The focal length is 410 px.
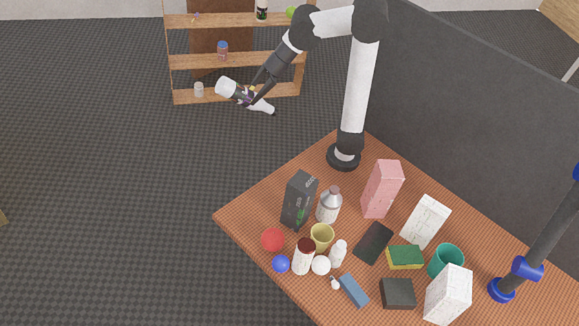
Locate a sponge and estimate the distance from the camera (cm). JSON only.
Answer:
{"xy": [404, 257], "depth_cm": 124.8}

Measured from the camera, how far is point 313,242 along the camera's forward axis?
1.127 m

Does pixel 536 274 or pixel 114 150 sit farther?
pixel 114 150

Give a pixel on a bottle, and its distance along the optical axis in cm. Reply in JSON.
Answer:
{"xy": [337, 253], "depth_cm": 117.5}

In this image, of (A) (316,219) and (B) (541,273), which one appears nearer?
(B) (541,273)

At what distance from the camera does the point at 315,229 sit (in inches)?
49.08

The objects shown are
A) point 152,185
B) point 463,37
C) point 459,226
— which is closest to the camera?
point 463,37

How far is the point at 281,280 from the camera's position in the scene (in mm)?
1185

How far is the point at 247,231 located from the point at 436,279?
22.64 inches

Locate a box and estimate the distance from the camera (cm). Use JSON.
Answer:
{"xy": [448, 295], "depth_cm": 104.0}

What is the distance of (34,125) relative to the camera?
2.525 metres

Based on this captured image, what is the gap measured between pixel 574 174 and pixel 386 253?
54.4 centimetres

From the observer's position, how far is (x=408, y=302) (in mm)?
1149

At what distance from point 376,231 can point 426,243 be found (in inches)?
6.15

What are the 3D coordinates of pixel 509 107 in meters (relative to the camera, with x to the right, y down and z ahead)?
(0.640, -0.163, 1.187)

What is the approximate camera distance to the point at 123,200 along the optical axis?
2.252m

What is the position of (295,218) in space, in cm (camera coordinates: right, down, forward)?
(1.9, 16.9, 124.6)

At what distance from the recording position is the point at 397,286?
1.176 m

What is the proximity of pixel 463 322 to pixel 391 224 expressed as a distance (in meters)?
0.355

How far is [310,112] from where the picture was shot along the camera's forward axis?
2.924 m
